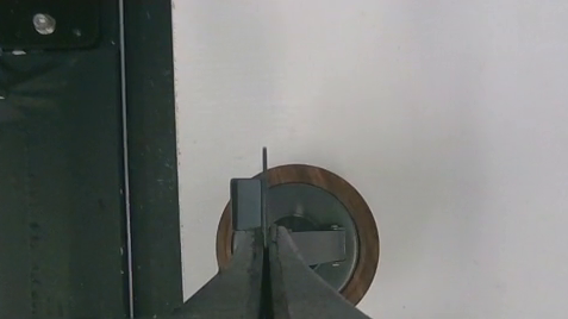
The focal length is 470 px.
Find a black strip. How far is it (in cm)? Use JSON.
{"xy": [154, 185], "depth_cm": 32.2}
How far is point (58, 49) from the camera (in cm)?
31.6
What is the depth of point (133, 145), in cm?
32.2
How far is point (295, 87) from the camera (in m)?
0.33
